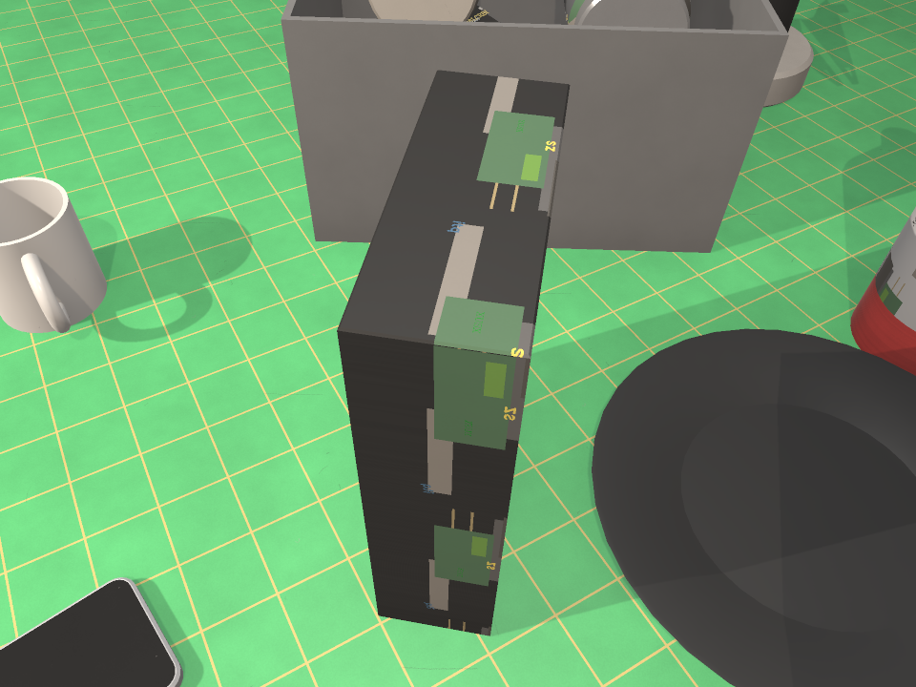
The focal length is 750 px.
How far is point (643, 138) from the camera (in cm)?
49.6
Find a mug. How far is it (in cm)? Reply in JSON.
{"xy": [46, 256], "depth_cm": 46.4}
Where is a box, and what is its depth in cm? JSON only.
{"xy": [450, 343], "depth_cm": 21.6}
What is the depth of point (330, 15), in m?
0.578
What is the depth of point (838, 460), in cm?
44.2
